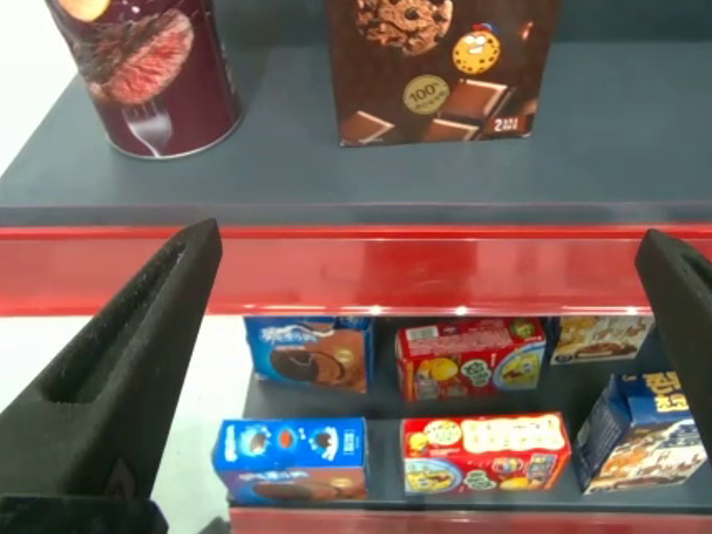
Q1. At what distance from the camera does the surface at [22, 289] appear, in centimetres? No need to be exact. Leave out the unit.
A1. 25

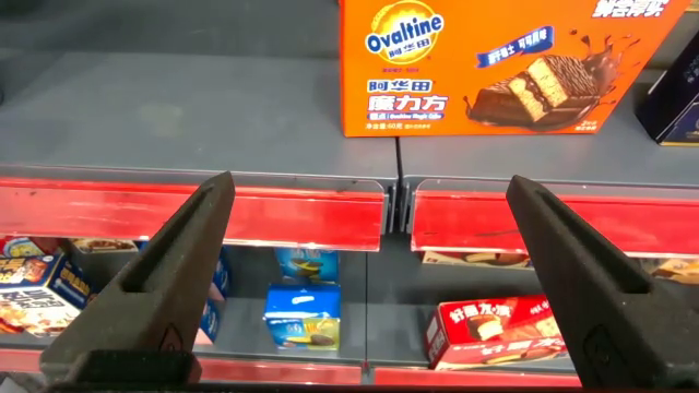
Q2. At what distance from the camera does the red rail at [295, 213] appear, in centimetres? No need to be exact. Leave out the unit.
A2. 24

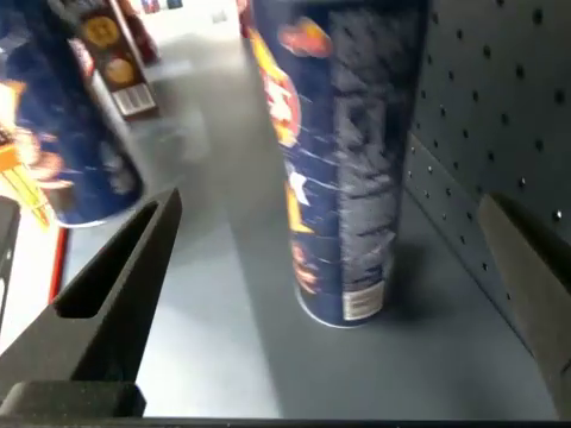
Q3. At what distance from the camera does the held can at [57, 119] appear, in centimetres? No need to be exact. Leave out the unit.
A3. 24

